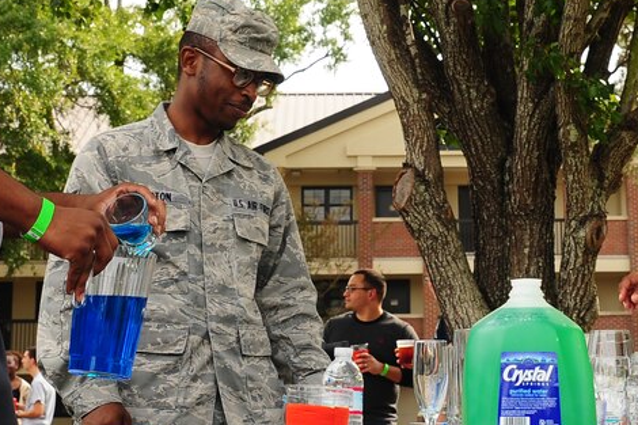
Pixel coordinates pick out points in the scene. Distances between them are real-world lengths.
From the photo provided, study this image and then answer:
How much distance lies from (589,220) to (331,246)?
26.2m

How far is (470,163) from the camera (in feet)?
24.5

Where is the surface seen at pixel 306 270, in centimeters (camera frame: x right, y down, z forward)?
(-5, 21, 439)

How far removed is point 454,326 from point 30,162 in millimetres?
16470

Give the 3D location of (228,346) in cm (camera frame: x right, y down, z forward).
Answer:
(-29, 44, 403)

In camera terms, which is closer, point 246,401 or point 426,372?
point 426,372

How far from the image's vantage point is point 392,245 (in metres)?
36.0

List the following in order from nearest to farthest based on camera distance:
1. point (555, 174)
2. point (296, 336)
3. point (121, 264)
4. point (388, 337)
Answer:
1. point (121, 264)
2. point (296, 336)
3. point (555, 174)
4. point (388, 337)

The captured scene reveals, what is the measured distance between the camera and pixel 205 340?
4006 mm

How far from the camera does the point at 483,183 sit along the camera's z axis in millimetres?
7467

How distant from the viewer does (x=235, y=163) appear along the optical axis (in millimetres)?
4253

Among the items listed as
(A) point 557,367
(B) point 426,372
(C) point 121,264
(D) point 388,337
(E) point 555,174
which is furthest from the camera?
(D) point 388,337

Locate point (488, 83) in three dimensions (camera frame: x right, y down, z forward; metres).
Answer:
(1.03, -0.79, 7.33)

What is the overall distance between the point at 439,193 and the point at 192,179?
3388 millimetres

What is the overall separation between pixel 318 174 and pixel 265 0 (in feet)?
27.5

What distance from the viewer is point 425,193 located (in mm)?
7295

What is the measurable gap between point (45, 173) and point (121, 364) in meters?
19.8

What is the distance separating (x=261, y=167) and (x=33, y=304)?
35.0m

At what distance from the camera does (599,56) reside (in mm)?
7525

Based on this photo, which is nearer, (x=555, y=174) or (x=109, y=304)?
(x=109, y=304)

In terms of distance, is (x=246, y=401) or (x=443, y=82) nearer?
(x=246, y=401)

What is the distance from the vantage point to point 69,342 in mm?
3595

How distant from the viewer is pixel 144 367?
391cm
